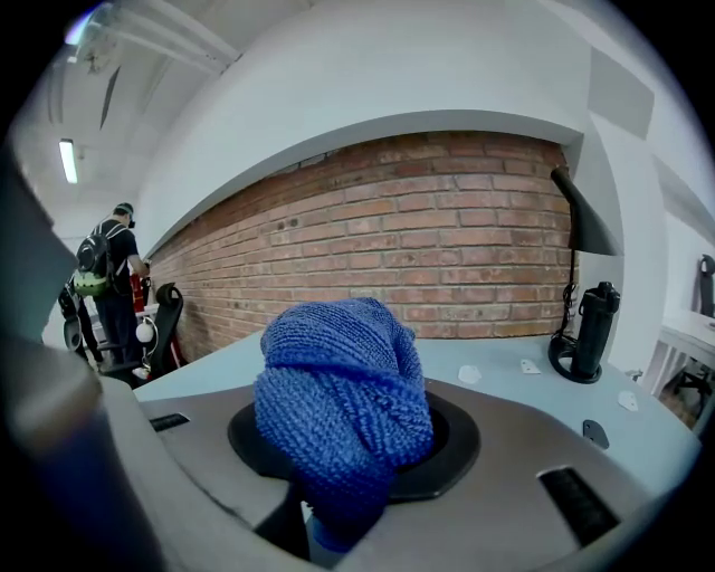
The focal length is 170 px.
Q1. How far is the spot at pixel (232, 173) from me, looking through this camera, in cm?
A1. 54.8 cm.

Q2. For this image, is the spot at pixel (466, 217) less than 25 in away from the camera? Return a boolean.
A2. True

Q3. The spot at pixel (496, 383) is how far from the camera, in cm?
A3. 26.6 cm.

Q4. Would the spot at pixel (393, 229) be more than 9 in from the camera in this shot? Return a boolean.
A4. True

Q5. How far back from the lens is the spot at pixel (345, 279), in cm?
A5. 59.0 cm.

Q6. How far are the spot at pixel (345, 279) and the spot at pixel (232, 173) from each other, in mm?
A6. 673 mm.

